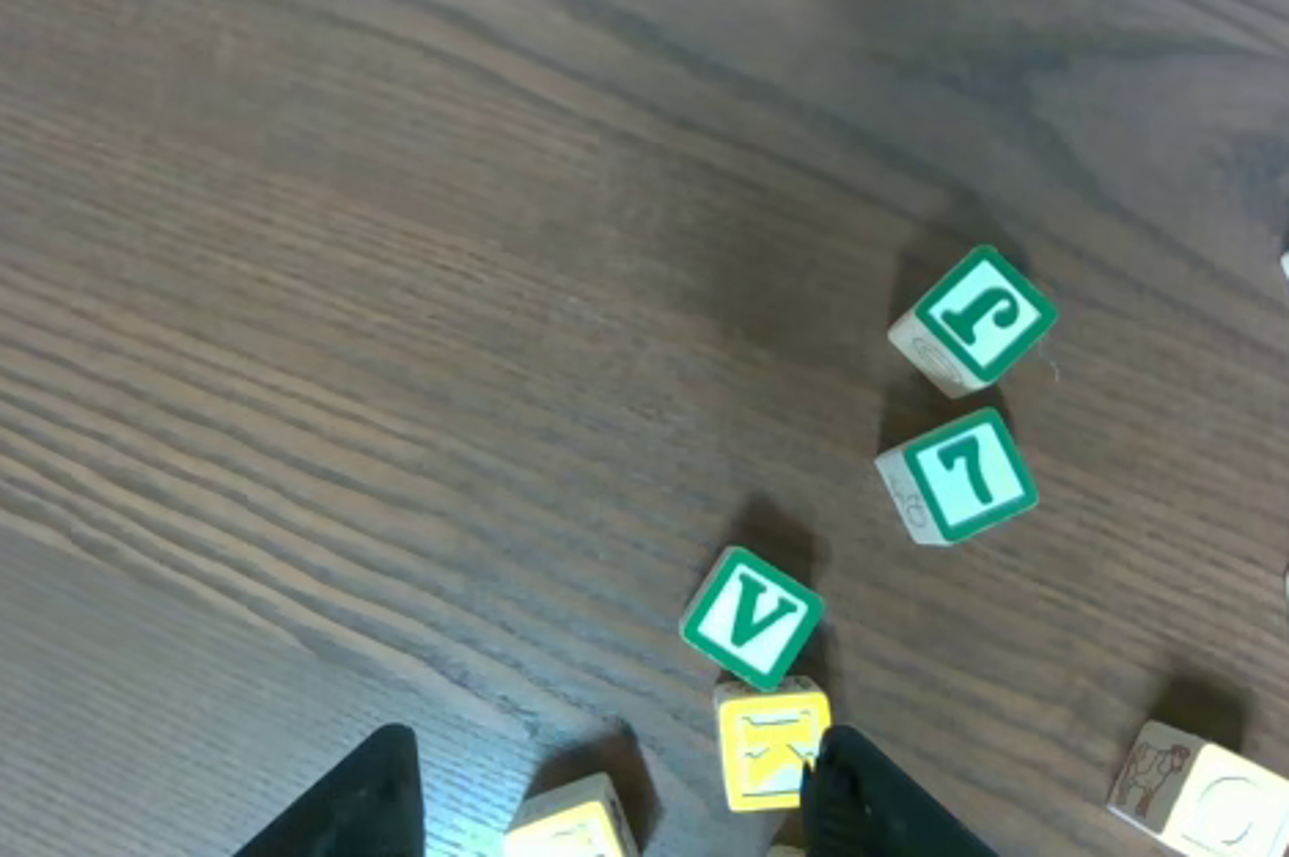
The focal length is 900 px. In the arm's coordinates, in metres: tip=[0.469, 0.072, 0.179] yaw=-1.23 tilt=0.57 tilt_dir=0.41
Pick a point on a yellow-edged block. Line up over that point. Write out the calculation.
Yellow-edged block: at (773, 723)
Going straight down, the gripper lands at: (624, 638)
Offset right in the picture ≈ 0.042 m
Offset up in the picture ≈ -0.020 m
Picture right, in the arm's axes = (cos(yaw), sin(yaw)) = (cos(-1.23), sin(-1.23)) = (0.334, -0.942)
Picture up, in the arm's axes = (-sin(yaw), cos(yaw)) = (0.942, 0.334)
Move = offset right × picture right + offset up × picture up = 0.042 × (0.334, -0.942) + (-0.020) × (0.942, 0.334) = (-0.005, -0.046) m
Goal = tip + move = (0.469, 0.072) + (-0.005, -0.046) = (0.464, 0.026) m
Length of the move = √((-0.005)² + (-0.046)²) = 0.046 m
Lined up already (within 0.02 m)? 0.046 ≥ 0.02, so no
